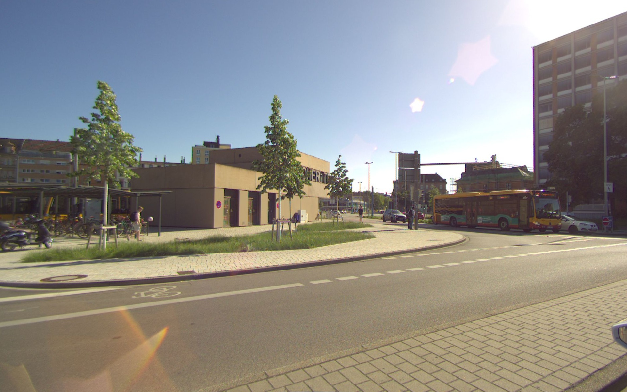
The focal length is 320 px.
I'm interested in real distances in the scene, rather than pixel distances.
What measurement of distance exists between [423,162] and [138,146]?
21.4 meters

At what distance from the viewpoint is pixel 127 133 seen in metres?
11.7

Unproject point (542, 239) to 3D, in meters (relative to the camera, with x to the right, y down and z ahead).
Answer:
(10.71, 1.87, 15.15)

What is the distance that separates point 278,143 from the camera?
13.7 metres

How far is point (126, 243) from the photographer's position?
37.4ft

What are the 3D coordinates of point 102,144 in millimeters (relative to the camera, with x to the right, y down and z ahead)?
(-7204, -1734, 10835)

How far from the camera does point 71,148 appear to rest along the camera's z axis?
11191 mm

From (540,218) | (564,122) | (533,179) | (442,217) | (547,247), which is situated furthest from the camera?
(533,179)

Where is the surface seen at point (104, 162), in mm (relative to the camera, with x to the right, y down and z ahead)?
(-7298, -1184, 11105)

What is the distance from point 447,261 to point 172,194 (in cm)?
2168

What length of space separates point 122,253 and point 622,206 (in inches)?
2687

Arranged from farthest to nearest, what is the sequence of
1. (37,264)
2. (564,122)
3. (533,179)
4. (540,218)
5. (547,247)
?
(533,179)
(564,122)
(540,218)
(547,247)
(37,264)

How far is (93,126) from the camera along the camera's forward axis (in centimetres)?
1102

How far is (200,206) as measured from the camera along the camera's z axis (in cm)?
2359

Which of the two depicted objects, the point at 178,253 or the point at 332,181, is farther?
the point at 332,181

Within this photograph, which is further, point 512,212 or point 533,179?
point 533,179

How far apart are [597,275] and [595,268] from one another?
1192 mm

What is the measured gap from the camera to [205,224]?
23439 mm

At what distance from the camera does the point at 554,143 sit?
1773 inches

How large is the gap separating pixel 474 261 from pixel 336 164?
18921 mm

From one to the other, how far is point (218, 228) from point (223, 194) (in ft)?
12.4

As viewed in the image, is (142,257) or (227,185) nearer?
(142,257)

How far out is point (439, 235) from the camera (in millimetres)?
17084
